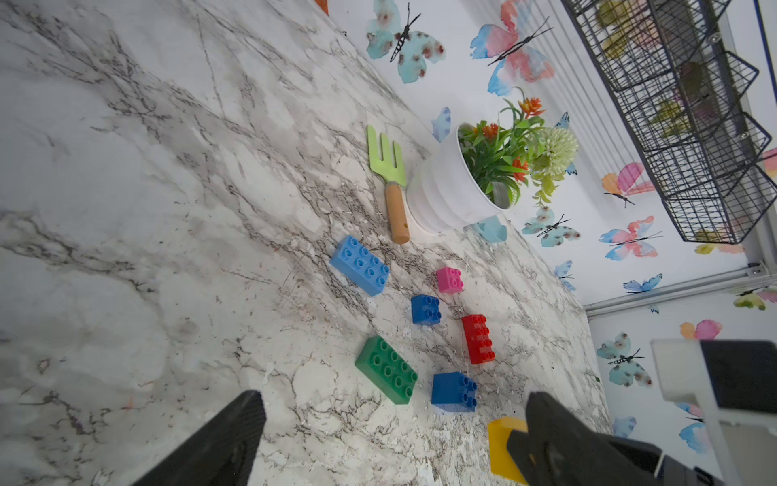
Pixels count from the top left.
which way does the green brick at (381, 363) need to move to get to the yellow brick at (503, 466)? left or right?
right
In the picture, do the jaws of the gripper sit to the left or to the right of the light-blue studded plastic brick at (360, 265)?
right
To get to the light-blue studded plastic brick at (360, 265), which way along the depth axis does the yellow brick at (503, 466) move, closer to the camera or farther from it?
farther
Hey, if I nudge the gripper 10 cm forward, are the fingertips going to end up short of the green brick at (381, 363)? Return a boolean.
true
